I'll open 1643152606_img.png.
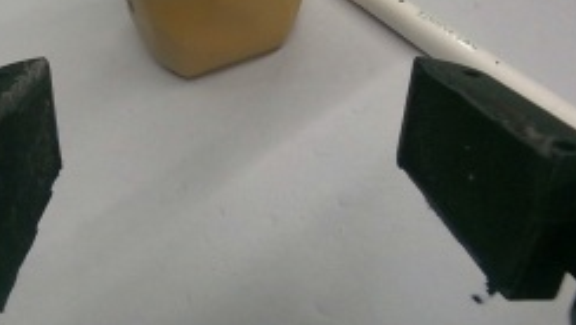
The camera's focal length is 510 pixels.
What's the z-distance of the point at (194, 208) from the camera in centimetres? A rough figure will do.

17

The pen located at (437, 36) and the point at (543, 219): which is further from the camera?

pen located at (437, 36)

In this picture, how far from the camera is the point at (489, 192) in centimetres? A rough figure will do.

9

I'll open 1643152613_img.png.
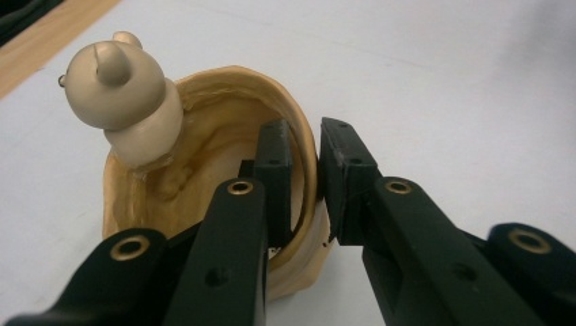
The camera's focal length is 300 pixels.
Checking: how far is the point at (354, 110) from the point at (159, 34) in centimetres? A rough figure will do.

18

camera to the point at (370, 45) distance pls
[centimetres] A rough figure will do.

23

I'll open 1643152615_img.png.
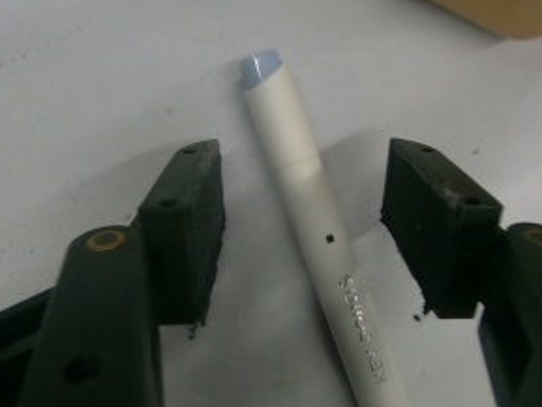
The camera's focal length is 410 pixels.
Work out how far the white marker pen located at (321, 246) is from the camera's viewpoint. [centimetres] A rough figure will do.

10

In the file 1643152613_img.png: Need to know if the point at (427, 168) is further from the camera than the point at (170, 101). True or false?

true

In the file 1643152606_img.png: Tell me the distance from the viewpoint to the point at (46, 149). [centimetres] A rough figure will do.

10

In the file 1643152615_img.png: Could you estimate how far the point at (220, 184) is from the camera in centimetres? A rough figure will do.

10

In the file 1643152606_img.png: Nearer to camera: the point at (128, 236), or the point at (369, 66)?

point at (128, 236)

